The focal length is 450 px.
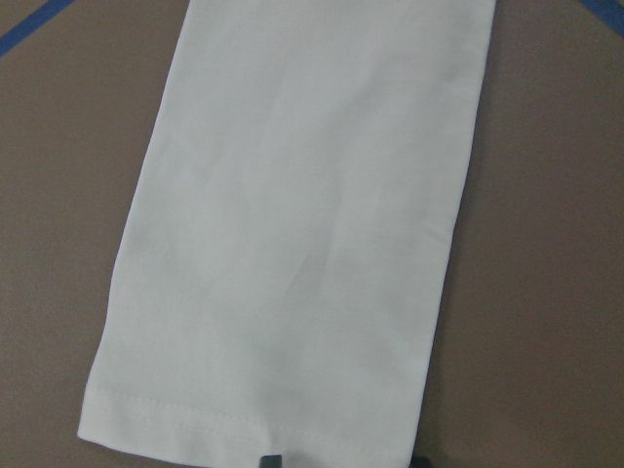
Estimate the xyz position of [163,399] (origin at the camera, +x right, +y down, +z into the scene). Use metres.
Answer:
(-0.055, 0.060, 0.168)

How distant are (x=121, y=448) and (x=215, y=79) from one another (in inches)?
5.94

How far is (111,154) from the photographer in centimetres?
19.5

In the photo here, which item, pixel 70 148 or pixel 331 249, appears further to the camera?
pixel 70 148

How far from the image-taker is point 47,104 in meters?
0.205

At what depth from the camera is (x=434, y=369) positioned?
0.155 meters

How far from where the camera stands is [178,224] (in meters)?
0.182

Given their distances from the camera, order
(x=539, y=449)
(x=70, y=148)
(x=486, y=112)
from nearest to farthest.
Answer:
1. (x=539, y=449)
2. (x=486, y=112)
3. (x=70, y=148)

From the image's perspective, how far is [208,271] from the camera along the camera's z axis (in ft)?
0.577

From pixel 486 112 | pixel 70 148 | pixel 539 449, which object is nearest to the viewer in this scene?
pixel 539 449

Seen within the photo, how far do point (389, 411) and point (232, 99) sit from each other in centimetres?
13.6

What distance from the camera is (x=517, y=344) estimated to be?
15.3cm

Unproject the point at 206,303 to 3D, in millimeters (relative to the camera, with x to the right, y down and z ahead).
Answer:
(-41, 26, 173)

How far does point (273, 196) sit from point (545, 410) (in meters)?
0.121

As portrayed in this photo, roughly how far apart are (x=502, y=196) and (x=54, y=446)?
193 millimetres

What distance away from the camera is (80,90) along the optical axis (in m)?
0.204

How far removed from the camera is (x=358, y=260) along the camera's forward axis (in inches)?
6.55

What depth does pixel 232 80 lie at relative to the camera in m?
0.192

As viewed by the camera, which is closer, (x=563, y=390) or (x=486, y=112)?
(x=563, y=390)

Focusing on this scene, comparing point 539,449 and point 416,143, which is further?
point 416,143

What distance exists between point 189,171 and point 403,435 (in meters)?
0.128

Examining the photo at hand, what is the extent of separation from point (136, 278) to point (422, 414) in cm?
11.9

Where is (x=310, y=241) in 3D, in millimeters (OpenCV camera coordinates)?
(-1, 2, 172)
